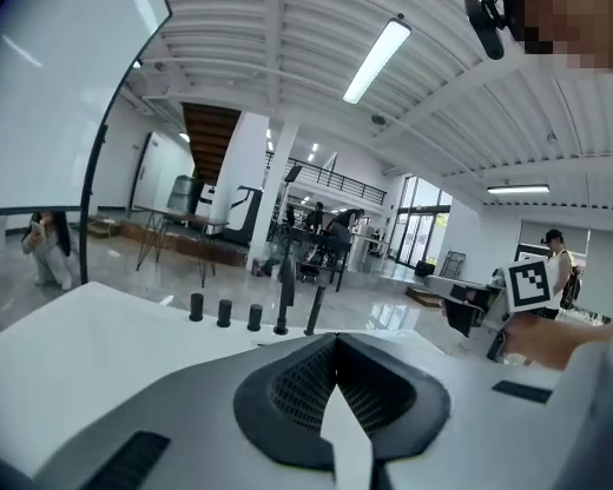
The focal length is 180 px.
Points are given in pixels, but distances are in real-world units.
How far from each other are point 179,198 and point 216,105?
210.6 cm

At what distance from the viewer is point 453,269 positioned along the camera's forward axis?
166.45 inches

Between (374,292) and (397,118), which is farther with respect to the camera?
(374,292)

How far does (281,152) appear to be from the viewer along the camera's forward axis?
284.0 centimetres

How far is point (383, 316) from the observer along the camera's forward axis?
2.325 metres

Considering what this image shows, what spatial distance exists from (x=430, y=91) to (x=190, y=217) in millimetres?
3186

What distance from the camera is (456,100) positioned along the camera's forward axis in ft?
4.310

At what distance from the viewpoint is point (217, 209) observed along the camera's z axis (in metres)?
3.087

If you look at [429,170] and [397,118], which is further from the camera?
[429,170]

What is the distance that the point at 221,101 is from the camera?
8.403 feet

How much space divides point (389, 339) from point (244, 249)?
2.875 metres

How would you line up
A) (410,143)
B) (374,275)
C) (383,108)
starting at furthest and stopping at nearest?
(374,275), (410,143), (383,108)

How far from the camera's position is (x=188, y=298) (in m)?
1.664

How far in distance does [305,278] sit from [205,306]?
1747mm

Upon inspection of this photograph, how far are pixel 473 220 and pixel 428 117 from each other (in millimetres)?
3935

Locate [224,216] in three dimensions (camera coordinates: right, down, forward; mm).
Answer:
(-1606, -558, 3383)

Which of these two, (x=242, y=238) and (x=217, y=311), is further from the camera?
(x=242, y=238)

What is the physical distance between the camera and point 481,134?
1.557 m

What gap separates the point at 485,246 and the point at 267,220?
547.4 cm

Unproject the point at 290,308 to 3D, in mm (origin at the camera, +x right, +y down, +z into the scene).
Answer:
(-201, 751, 2070)

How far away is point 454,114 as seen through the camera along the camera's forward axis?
5.055ft

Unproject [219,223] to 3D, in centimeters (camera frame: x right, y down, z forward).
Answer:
(-102.1, -25.3, 203.3)

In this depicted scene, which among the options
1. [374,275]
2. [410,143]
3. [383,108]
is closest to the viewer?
[383,108]
